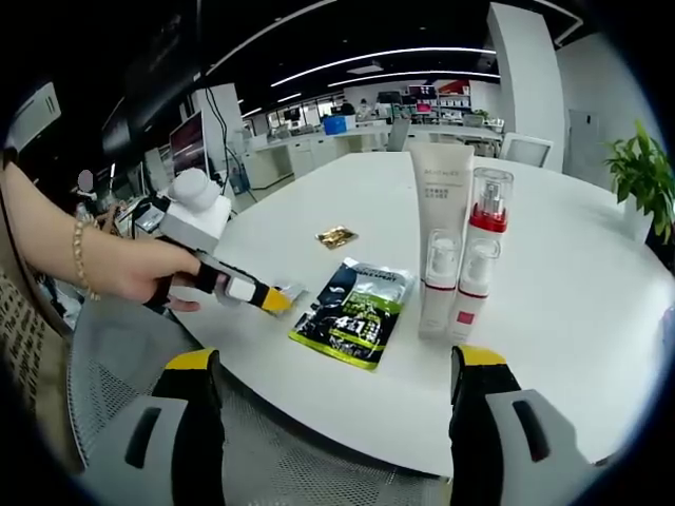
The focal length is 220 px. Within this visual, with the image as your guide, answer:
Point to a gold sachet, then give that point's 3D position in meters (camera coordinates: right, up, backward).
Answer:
(335, 238), at (0.001, 0.027, -0.424)

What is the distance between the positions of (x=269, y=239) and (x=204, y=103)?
4254 millimetres

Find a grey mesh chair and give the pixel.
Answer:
[116,347]

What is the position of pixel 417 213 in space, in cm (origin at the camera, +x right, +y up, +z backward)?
(17.7, 8.5, -45.3)

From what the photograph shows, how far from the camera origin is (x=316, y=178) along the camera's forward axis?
2.724ft

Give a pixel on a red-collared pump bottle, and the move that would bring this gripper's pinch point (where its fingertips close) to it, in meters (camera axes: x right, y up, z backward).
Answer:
(482,247), offset (0.103, 0.060, -0.018)

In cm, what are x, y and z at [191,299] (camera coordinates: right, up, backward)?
(-27.0, -8.8, -34.8)

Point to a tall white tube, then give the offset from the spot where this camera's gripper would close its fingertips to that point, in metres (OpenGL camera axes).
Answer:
(440, 200), offset (0.087, 0.104, -0.059)

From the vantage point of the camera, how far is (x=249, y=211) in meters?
0.671

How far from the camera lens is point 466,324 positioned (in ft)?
0.566

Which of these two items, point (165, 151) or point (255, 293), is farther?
point (165, 151)

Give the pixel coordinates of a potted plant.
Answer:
(642, 170)

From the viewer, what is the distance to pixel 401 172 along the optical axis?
728mm

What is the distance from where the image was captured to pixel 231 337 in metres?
0.263

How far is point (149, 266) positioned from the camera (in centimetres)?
15.0

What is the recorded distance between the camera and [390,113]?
430.0 centimetres

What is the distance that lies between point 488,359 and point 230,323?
31.3cm

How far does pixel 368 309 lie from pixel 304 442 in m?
0.172

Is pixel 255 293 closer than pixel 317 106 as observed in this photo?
Yes

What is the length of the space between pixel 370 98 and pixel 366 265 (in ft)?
19.529

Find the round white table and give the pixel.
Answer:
(570, 316)

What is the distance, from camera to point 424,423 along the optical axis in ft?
0.459
